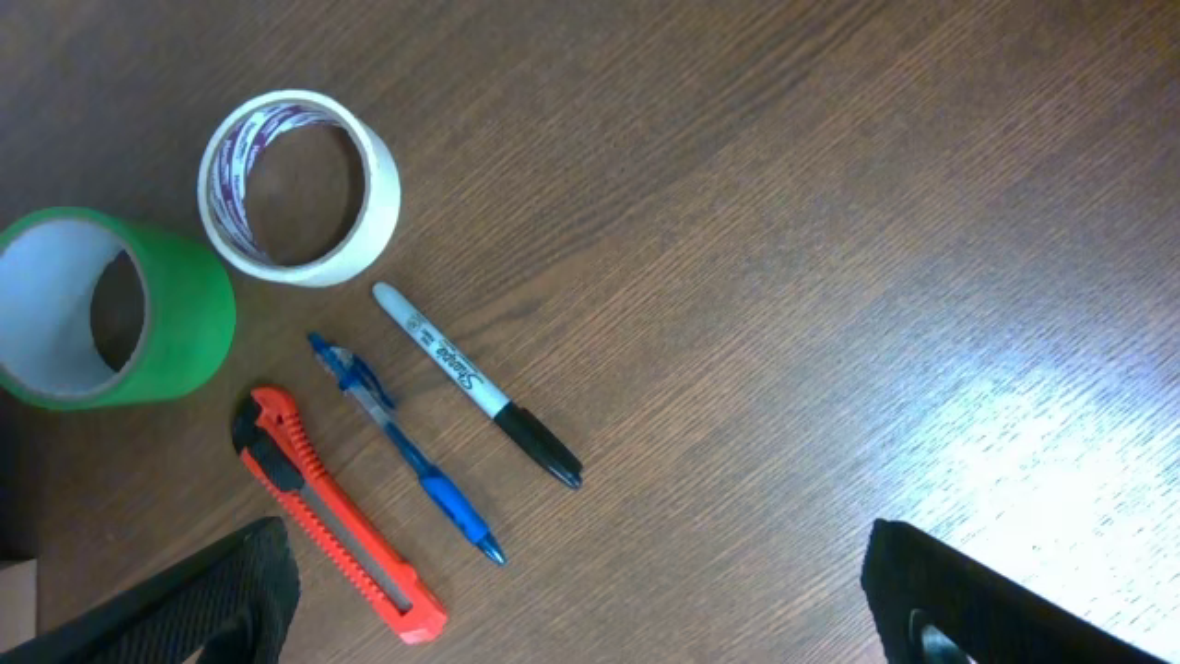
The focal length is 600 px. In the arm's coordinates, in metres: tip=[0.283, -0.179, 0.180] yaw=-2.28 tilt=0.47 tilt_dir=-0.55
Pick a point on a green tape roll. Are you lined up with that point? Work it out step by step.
Green tape roll: pixel (63, 242)
Where the gripper would land: (620, 419)
Gap right in the image ≈ -0.258 m
Gap up in the image ≈ 0.083 m
Image right, in the arm's axes = (cos(yaw), sin(yaw)) = (cos(-2.28), sin(-2.28)) = (-0.651, -0.759)
Image up, in the arm's axes = (-sin(yaw), cos(yaw)) = (0.759, -0.651)
Move = gap right · image right + gap up · image up = -0.258 · (-0.651, -0.759) + 0.083 · (0.759, -0.651) = (0.231, 0.142) m
Target = tip + move = (0.283, -0.179) + (0.231, 0.142) = (0.514, -0.037) m
Distance to move = √(0.231² + 0.142²) = 0.271 m
Lined up (within 0.02 m)? 0.271 ≥ 0.02, so no
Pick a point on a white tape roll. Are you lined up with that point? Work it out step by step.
White tape roll: pixel (281, 111)
Where the gripper would land: (620, 419)
Gap right in the image ≈ -0.164 m
Gap up in the image ≈ 0.148 m
Image right, in the arm's axes = (cos(yaw), sin(yaw)) = (cos(-2.28), sin(-2.28)) = (-0.651, -0.759)
Image up, in the arm's axes = (-sin(yaw), cos(yaw)) = (0.759, -0.651)
Move = gap right · image right + gap up · image up = -0.164 · (-0.651, -0.759) + 0.148 · (0.759, -0.651) = (0.219, 0.028) m
Target = tip + move = (0.283, -0.179) + (0.219, 0.028) = (0.502, -0.151) m
Distance to move = √(0.219² + 0.028²) = 0.221 m
Lined up (within 0.02 m)? 0.221 ≥ 0.02, so no
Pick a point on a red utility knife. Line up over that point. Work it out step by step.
Red utility knife: pixel (271, 445)
Where the gripper would land: (620, 419)
Gap right in the image ≈ -0.169 m
Gap up in the image ≈ -0.013 m
Image right, in the arm's axes = (cos(yaw), sin(yaw)) = (cos(-2.28), sin(-2.28)) = (-0.651, -0.759)
Image up, in the arm's axes = (-sin(yaw), cos(yaw)) = (0.759, -0.651)
Move = gap right · image right + gap up · image up = -0.169 · (-0.651, -0.759) + (-0.013) · (0.759, -0.651) = (0.100, 0.137) m
Target = tip + move = (0.283, -0.179) + (0.100, 0.137) = (0.383, -0.042) m
Distance to move = √(0.100² + 0.137²) = 0.170 m
Lined up to begin with (within 0.02 m)? 0.170 ≥ 0.02, so no
